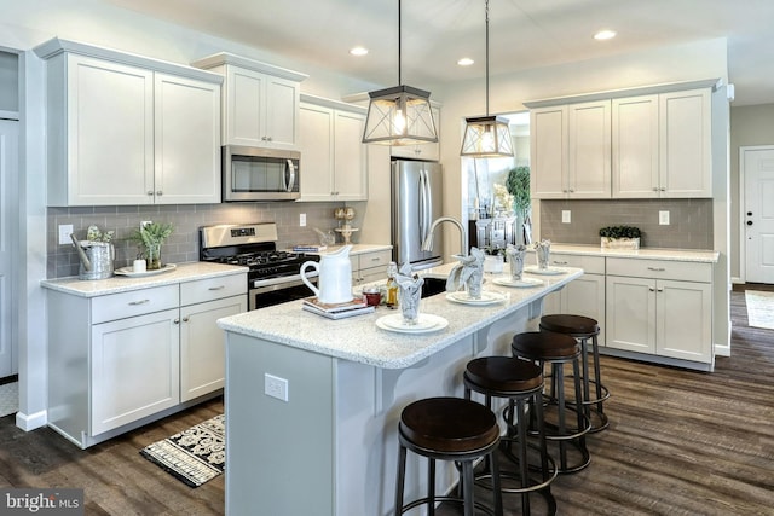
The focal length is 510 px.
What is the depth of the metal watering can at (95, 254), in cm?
317.8
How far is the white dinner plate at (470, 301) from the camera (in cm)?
252.0
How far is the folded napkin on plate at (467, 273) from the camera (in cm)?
247.1
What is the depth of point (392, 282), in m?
2.41
